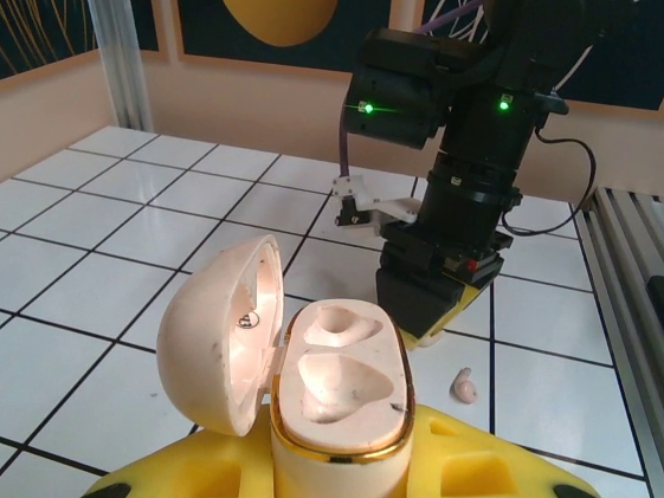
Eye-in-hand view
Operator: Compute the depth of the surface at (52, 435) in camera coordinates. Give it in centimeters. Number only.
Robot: 30.6
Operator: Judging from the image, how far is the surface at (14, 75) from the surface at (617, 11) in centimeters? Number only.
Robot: 64.2
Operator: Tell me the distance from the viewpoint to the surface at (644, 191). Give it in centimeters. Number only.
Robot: 64.7
